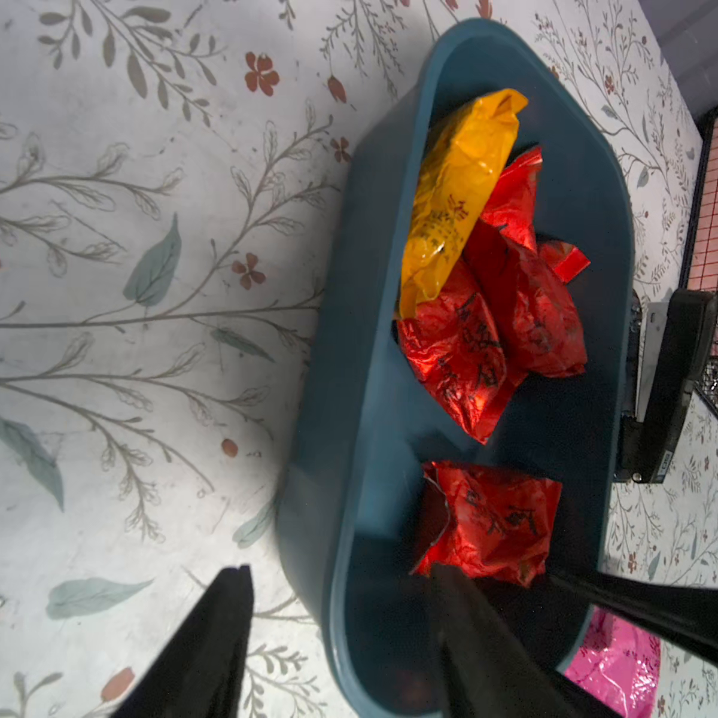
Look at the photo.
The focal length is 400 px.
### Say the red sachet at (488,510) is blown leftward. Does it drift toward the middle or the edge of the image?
The middle.

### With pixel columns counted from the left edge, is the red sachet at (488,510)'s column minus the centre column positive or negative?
Positive.

